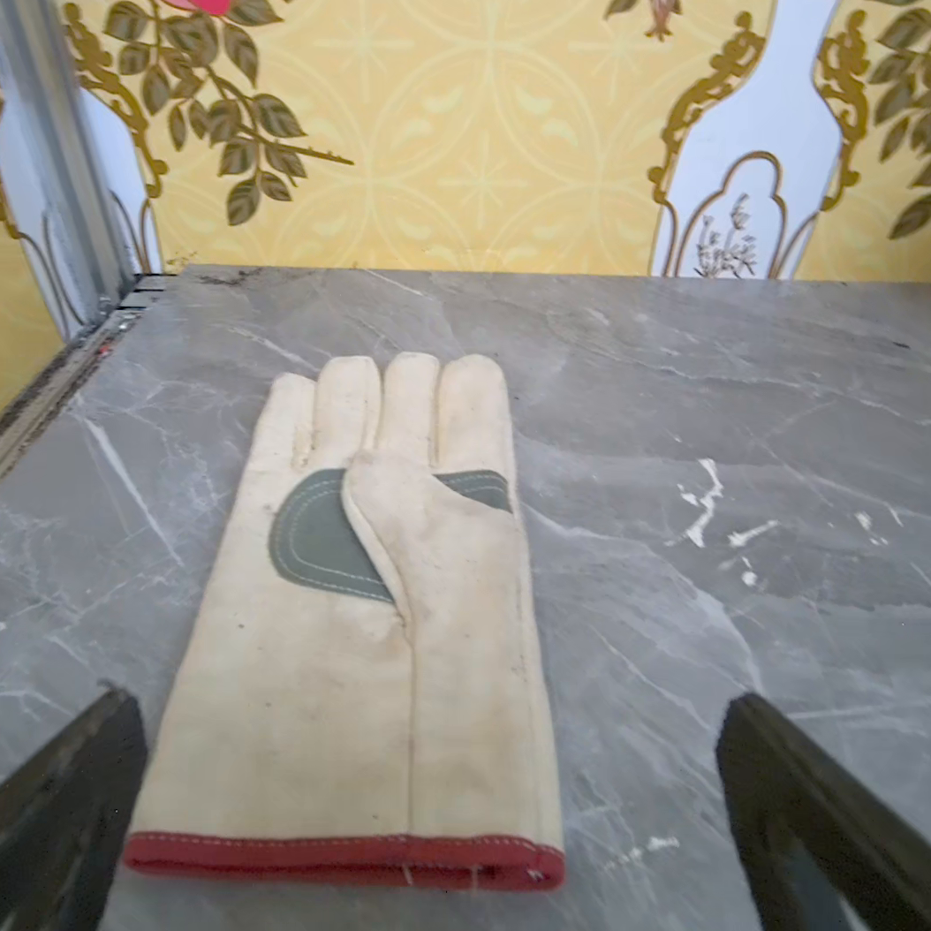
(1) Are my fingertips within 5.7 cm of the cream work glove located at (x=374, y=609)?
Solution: no
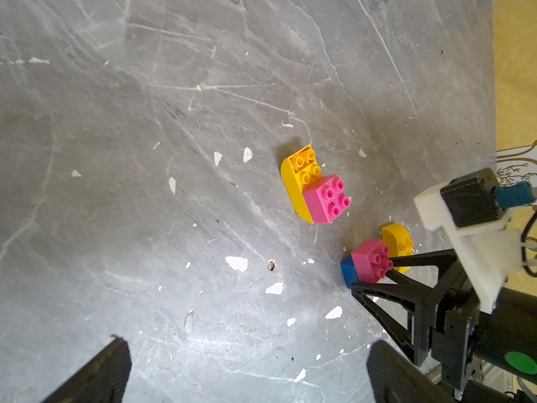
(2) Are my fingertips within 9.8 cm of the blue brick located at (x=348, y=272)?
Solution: no
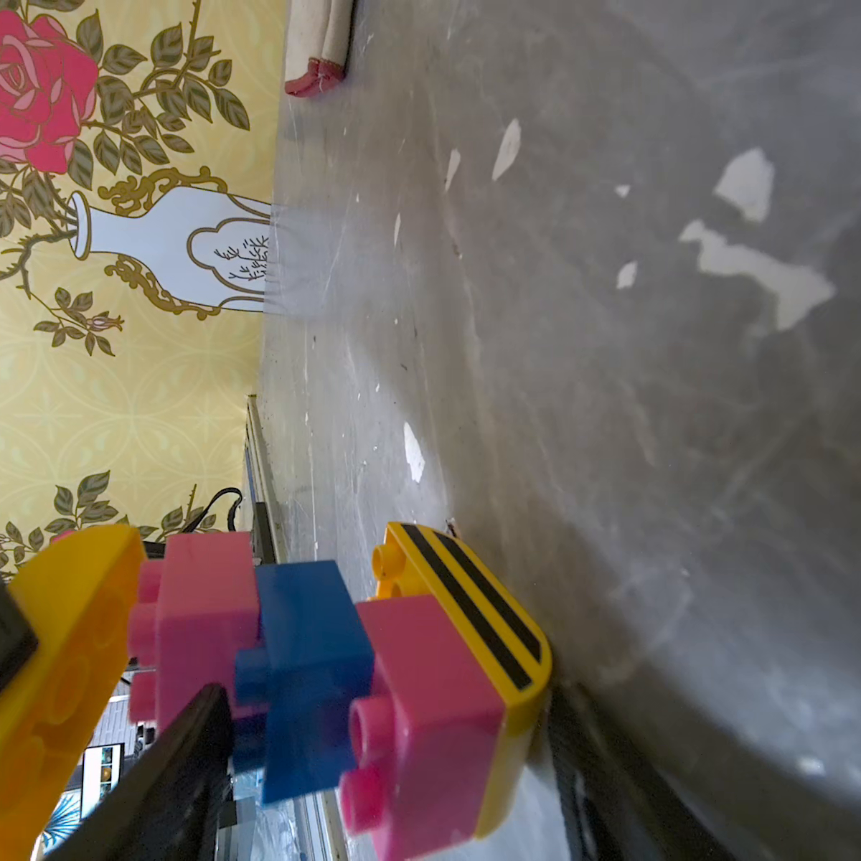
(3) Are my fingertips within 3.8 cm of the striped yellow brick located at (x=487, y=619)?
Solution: yes
